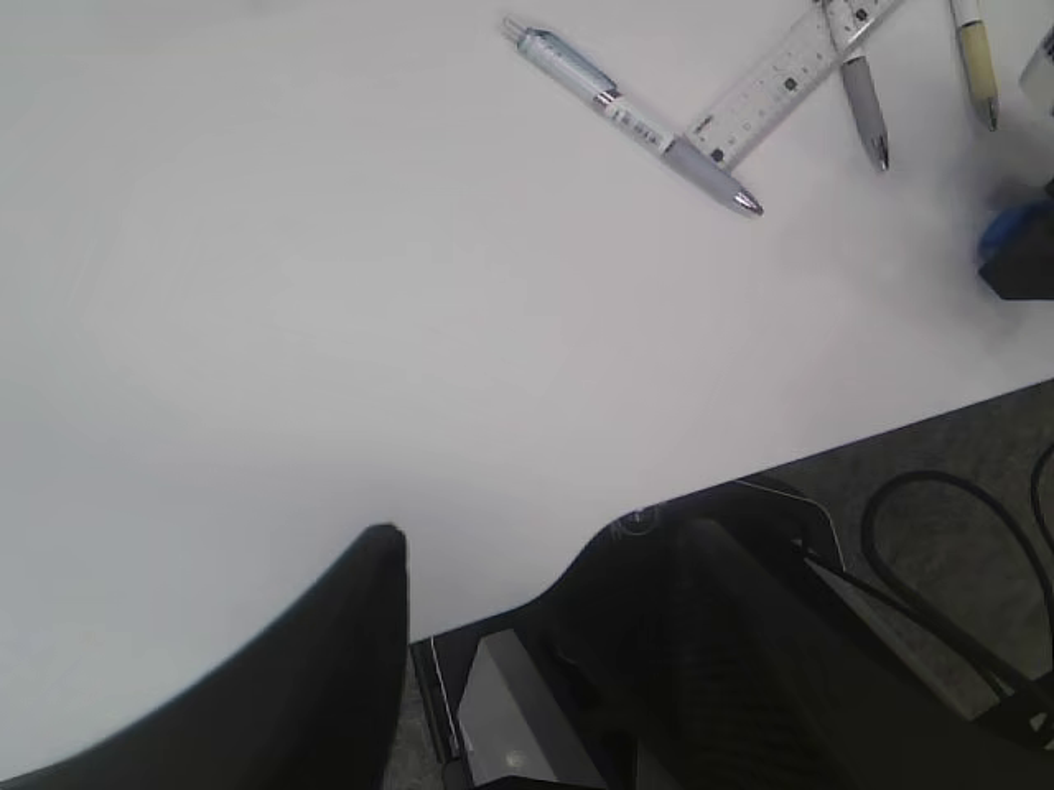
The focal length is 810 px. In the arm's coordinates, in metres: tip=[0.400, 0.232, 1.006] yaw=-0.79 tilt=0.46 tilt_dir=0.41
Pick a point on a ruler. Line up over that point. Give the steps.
Ruler: pixel (727, 132)
Spot straight below the gripper: (438, 473)
Gap right in the image ≈ 0.136 m
Gap up in the image ≈ 0.163 m
Image right, in the arm's axes = (cos(yaw), sin(yaw)) = (cos(-0.79), sin(-0.79)) = (0.704, -0.710)
Image up, in the arm's axes = (-sin(yaw), cos(yaw)) = (0.710, 0.704)
Move = gap right · image right + gap up · image up = 0.136 · (0.704, -0.710) + 0.163 · (0.710, 0.704) = (0.211, 0.018) m
Target = tip + move = (0.400, 0.232) + (0.211, 0.018) = (0.611, 0.250) m
Distance to move = √(0.211² + 0.018²) = 0.212 m
Lined up already (within 0.02 m)? 0.212 ≥ 0.02, so no
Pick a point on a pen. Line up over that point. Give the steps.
Pen: pixel (544, 48)
Spot straight below the gripper: (438, 473)
Gap right in the image ≈ 0.044 m
Gap up in the image ≈ 0.193 m
Image right, in the arm's axes = (cos(yaw), sin(yaw)) = (cos(-0.79), sin(-0.79)) = (0.704, -0.710)
Image up, in the arm's axes = (-sin(yaw), cos(yaw)) = (0.710, 0.704)
Move = gap right · image right + gap up · image up = 0.044 · (0.704, -0.710) + 0.193 · (0.710, 0.704) = (0.168, 0.105) m
Target = tip + move = (0.400, 0.232) + (0.168, 0.105) = (0.568, 0.337) m
Distance to move = √(0.168² + 0.105²) = 0.198 m
Lined up already (within 0.02 m)? 0.198 ≥ 0.02, so no
